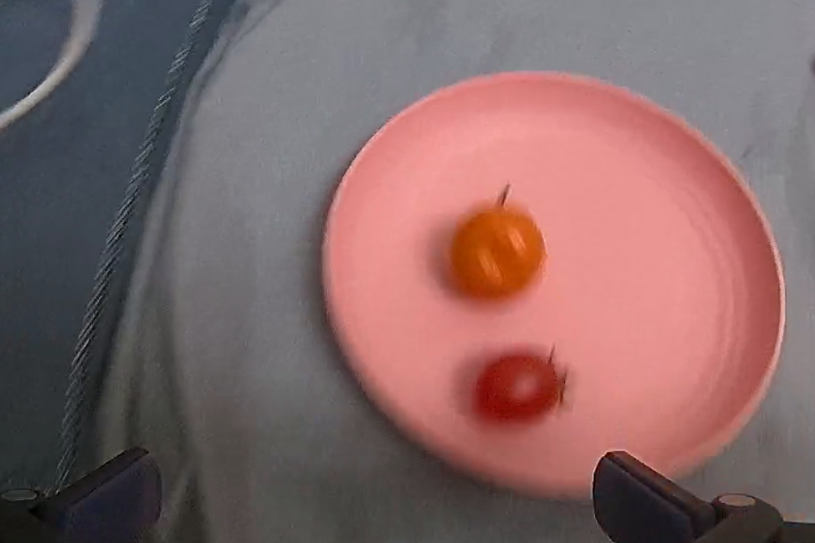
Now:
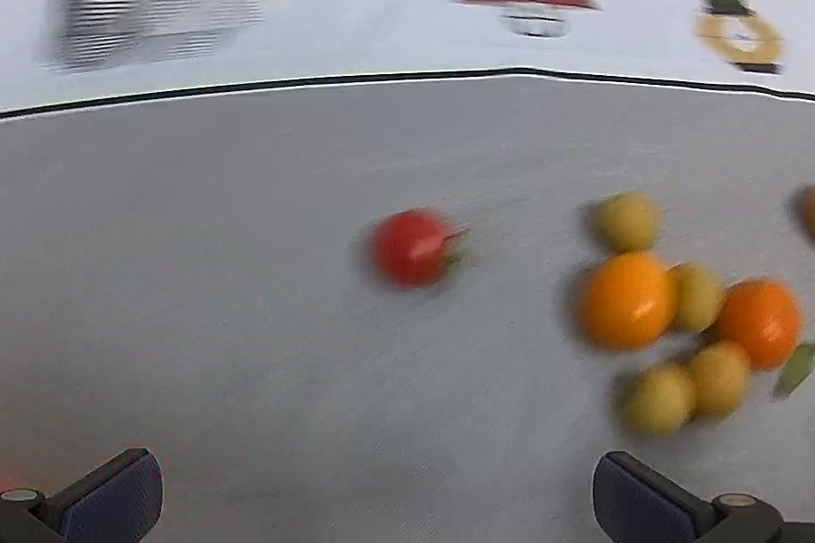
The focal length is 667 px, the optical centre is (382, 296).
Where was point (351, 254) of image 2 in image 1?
[811, 61]
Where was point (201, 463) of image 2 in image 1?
[749, 143]
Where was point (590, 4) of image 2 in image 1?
out of view
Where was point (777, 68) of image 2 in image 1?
out of view
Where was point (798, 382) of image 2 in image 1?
out of view
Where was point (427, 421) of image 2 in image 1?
out of view
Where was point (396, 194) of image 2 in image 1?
out of view
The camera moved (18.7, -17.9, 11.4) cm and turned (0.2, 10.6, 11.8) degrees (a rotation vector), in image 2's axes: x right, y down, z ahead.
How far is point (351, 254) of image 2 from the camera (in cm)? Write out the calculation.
Same point in image 1: (811, 61)
Lens distortion: too large to triangulate
Depth ≈ 27.9 cm
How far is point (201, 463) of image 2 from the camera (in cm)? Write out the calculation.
Same point in image 1: (749, 143)
Lens distortion: too large to triangulate
Depth ≈ 23.7 cm
